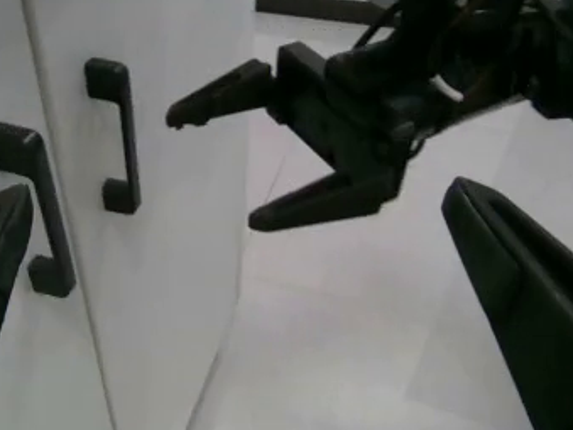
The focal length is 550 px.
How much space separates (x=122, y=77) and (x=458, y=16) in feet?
0.61

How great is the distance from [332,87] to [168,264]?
253 millimetres

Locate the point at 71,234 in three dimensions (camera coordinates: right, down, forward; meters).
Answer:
(-0.135, 0.012, 0.326)

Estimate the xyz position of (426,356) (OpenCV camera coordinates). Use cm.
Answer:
(24.0, 24.9, 100.1)

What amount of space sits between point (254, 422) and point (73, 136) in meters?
0.67

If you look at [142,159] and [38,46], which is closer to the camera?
[38,46]

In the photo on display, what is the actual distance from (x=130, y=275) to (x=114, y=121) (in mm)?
138

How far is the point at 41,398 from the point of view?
32.3 centimetres

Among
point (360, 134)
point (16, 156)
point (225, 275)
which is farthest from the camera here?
point (225, 275)

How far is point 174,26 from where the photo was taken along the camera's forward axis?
423mm

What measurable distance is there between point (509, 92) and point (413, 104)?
74 mm

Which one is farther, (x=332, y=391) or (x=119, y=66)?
(x=332, y=391)

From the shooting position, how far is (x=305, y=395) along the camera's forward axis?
0.91 m

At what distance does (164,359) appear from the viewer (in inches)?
22.28

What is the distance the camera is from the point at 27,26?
256mm

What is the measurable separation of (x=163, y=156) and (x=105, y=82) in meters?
0.15

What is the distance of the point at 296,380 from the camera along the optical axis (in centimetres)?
92.8

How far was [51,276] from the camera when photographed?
285mm

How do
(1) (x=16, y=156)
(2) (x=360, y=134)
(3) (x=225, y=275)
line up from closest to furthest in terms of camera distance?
(1) (x=16, y=156), (2) (x=360, y=134), (3) (x=225, y=275)

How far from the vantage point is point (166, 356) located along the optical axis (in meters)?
0.56

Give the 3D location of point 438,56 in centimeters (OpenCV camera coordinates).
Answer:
(8.3, -8.9, 32.9)

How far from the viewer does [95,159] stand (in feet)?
1.11

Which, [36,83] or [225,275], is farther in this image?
[225,275]
